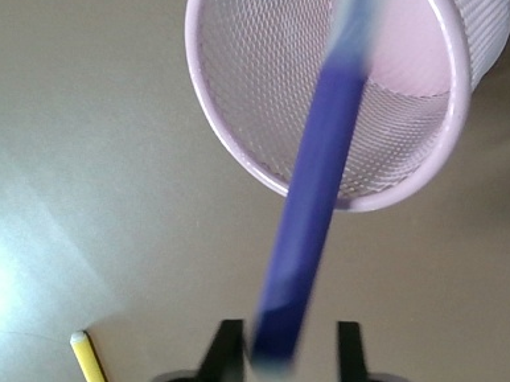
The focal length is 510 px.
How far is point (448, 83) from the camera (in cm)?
22.5
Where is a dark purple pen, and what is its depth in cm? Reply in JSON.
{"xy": [316, 192], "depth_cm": 14.1}
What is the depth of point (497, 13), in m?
0.18
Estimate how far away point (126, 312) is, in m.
0.46
